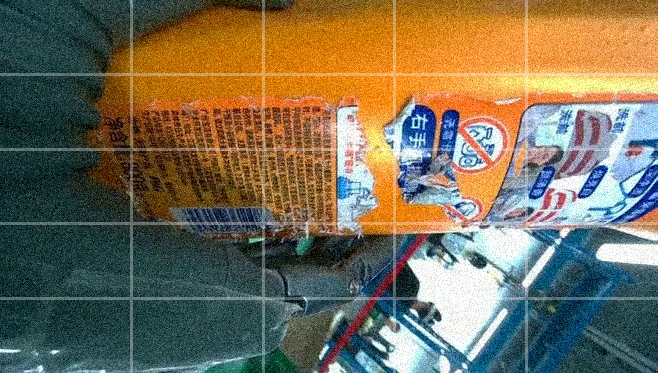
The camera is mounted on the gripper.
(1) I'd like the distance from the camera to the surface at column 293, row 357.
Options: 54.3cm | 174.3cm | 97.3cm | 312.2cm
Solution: 97.3cm
